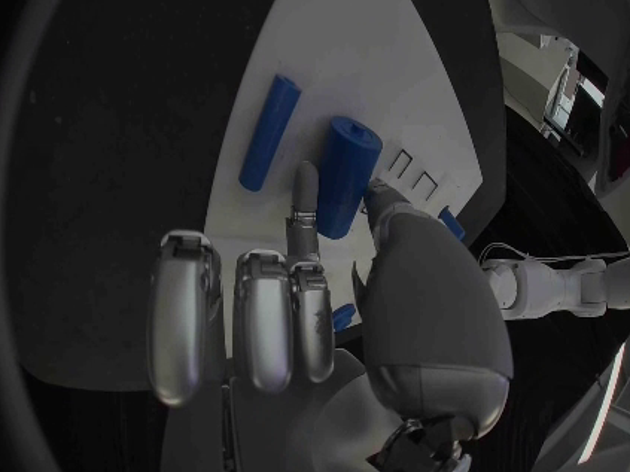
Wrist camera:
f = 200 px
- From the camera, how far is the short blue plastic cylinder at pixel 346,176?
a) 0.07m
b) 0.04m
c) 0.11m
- c
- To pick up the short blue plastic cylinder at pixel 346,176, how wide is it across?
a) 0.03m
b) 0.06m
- a
